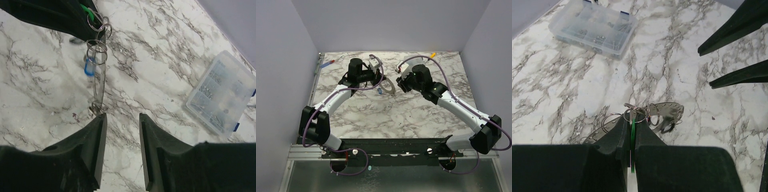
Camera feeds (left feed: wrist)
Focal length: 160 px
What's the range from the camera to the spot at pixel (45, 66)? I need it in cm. About 35.7 cm.
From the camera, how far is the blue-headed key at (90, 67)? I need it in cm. About 37.6 cm.
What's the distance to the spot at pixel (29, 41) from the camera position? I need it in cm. About 35.9 cm.
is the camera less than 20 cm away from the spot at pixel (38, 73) No.
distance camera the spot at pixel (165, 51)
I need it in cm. About 43.2 cm.
